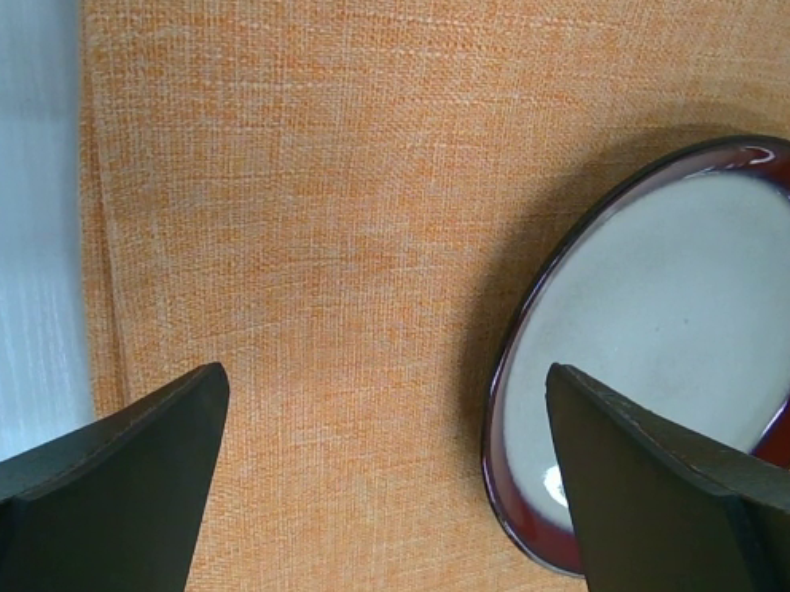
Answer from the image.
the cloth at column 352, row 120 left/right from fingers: 1.0 cm left.
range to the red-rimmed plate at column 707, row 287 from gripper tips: 18.2 cm.
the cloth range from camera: 18.6 cm.
